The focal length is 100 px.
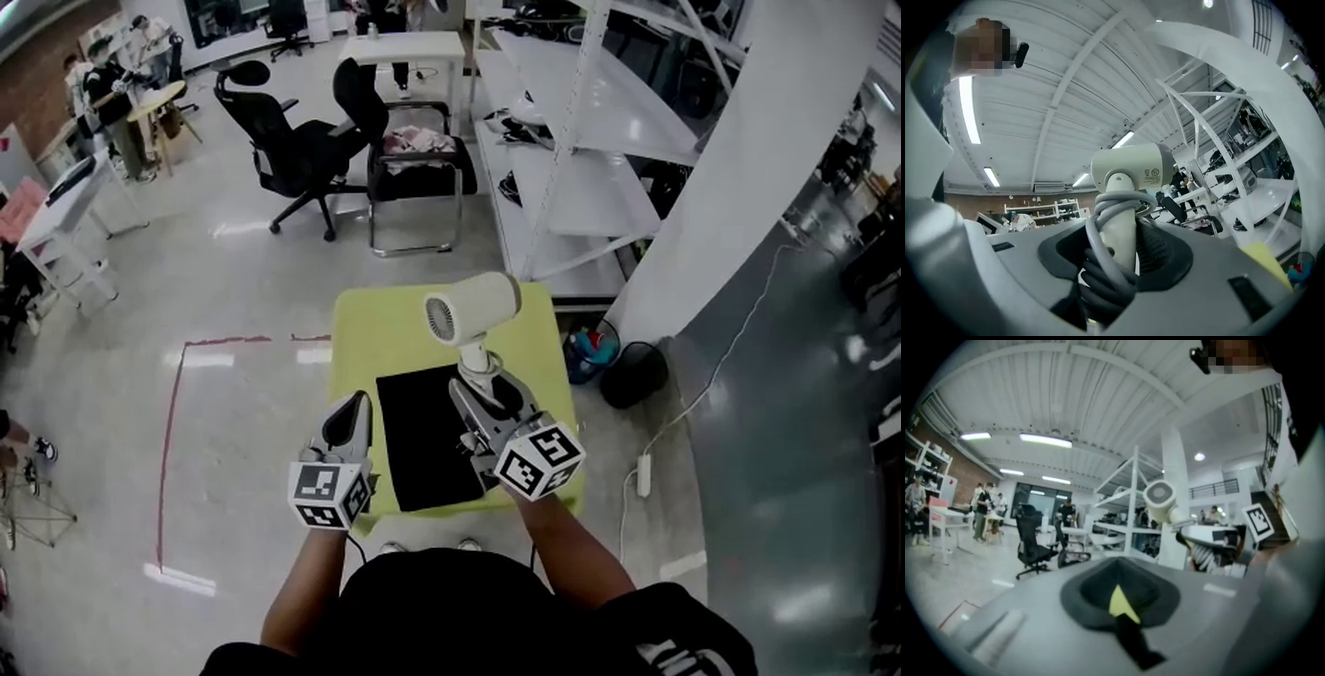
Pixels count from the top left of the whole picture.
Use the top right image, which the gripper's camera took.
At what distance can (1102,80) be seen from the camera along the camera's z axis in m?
1.31

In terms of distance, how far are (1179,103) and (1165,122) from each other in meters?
2.15

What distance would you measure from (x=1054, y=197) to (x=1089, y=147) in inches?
121.75

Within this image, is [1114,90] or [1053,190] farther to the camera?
[1053,190]

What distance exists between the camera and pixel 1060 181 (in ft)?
13.55

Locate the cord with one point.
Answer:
(1119, 200)

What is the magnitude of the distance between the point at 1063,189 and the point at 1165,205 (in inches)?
172.10

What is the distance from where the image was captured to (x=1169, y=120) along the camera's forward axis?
9.080 feet

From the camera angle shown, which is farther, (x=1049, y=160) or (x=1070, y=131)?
(x=1049, y=160)

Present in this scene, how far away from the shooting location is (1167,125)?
2971mm

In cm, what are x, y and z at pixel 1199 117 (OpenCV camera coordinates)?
(57.6, -36.5, 52.9)

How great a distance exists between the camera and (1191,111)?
22.33 inches

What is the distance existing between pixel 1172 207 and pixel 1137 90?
2.12m

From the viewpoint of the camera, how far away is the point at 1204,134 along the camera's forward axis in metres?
0.89

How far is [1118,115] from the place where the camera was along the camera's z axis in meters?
2.10

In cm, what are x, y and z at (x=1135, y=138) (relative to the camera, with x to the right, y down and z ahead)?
(59.3, -101.3, 311.6)

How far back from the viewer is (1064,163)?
3.08 meters

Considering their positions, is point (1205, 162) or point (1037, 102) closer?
point (1037, 102)
